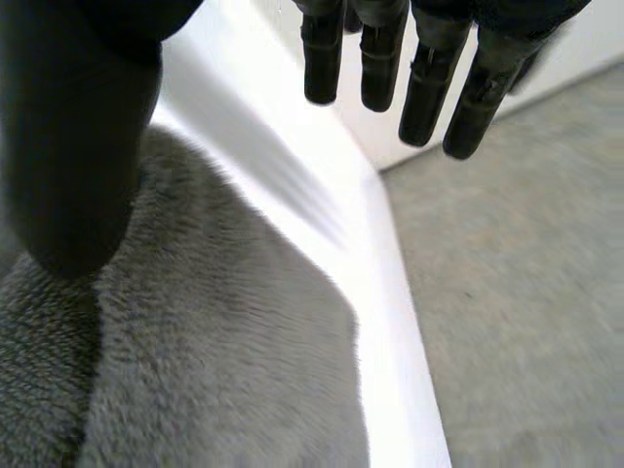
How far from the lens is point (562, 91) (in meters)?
0.759

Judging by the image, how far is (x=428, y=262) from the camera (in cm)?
74.6

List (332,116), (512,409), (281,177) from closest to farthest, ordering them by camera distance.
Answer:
1. (281,177)
2. (512,409)
3. (332,116)

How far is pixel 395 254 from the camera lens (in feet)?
2.427

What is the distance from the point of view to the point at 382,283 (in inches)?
23.56

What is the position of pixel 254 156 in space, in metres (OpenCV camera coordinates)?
(-0.054, -0.074, 0.385)

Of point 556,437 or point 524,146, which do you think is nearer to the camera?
point 556,437

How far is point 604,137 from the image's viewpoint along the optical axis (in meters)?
0.672

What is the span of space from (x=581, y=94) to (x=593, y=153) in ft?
0.485

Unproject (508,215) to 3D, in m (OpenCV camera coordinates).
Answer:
(0.367, -0.027, 0.703)

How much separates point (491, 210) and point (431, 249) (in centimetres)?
13.4

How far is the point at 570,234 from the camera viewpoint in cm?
62.8

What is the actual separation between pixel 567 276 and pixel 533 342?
11.9 centimetres

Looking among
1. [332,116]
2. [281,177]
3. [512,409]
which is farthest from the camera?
[332,116]

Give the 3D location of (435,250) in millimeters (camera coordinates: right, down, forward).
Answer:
(248, 38, 752)

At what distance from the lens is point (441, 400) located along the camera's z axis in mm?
614

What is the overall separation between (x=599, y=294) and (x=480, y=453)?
0.961 ft

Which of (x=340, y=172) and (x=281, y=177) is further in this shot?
(x=340, y=172)

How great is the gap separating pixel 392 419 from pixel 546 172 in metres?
0.540

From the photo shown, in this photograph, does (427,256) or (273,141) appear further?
(427,256)

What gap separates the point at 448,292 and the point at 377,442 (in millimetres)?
374

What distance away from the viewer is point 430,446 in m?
0.513

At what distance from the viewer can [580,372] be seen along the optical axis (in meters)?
0.534
